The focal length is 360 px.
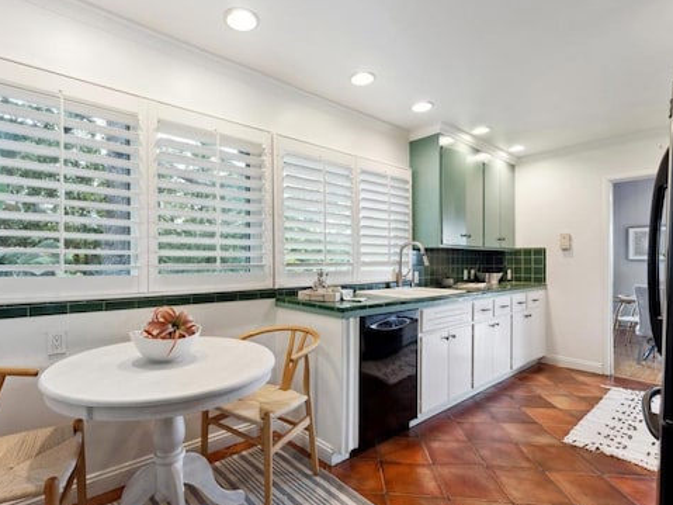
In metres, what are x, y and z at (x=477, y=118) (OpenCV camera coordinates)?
(1.26, -1.22, 3.42)

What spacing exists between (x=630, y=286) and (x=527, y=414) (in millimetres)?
4828

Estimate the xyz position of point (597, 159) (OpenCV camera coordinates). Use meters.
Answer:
(2.81, -1.00, 4.17)

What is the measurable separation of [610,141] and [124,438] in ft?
16.8

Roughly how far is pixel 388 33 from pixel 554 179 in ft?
10.7

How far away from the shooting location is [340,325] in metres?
2.14

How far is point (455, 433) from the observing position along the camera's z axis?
8.47 feet

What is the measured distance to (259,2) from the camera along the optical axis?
71.4 inches

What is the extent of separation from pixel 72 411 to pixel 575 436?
10.00 ft

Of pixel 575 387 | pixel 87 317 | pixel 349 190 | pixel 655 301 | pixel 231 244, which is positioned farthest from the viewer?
pixel 575 387

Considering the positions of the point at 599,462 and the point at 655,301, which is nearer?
the point at 655,301

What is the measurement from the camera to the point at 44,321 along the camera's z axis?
5.17 feet

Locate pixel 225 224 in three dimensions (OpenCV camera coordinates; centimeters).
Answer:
(-74, -18, 227)

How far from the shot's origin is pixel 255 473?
77.6 inches

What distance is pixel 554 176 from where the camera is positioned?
4448 millimetres

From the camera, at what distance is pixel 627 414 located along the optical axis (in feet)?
9.83

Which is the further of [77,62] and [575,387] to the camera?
[575,387]

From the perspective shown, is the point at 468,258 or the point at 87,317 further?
the point at 468,258

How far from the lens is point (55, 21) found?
1676mm

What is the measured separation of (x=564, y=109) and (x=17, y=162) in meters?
3.89

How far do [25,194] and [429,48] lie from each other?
92.7 inches

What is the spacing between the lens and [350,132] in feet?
10.4

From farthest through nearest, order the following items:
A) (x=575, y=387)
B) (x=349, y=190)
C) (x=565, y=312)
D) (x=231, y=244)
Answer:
1. (x=565, y=312)
2. (x=575, y=387)
3. (x=349, y=190)
4. (x=231, y=244)
